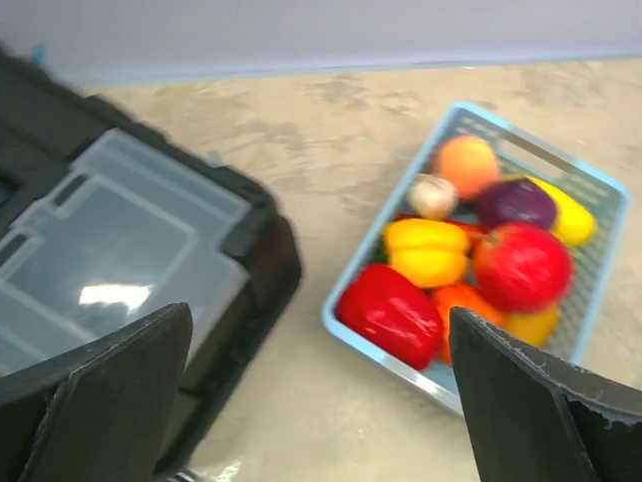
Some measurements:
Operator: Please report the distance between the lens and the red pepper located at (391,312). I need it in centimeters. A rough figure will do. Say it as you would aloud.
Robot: Thirty-five centimetres.
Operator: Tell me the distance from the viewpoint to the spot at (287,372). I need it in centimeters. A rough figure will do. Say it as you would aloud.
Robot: Forty-two centimetres.
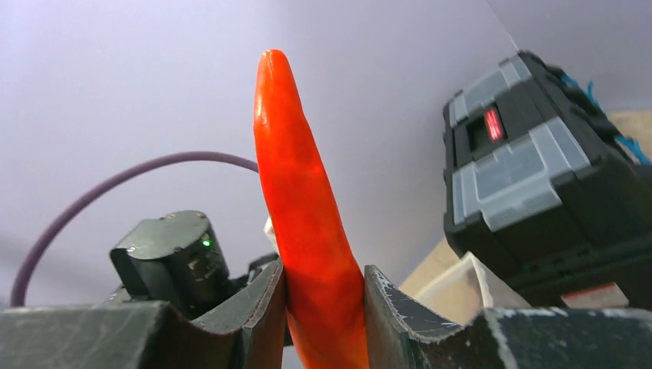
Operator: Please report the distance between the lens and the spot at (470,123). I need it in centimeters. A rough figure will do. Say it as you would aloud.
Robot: Fifty-four centimetres.
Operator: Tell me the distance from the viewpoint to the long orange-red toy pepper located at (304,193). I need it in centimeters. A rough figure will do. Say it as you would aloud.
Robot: Twelve centimetres.
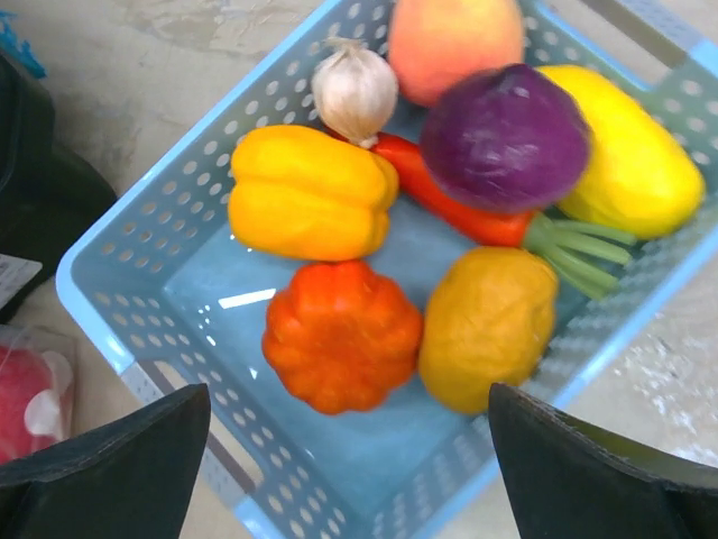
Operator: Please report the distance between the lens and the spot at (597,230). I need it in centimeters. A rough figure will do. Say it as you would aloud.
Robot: Twenty-five centimetres.
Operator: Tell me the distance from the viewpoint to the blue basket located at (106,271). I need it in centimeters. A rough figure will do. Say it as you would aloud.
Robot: Twenty-five centimetres.
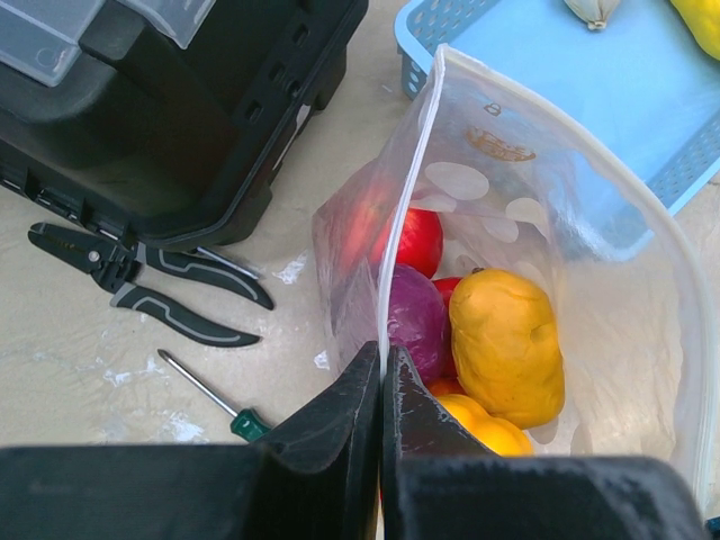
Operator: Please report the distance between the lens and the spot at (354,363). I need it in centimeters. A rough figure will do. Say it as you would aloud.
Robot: Twelve centimetres.
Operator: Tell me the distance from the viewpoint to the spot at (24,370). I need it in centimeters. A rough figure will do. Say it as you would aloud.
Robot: Thirty-six centimetres.
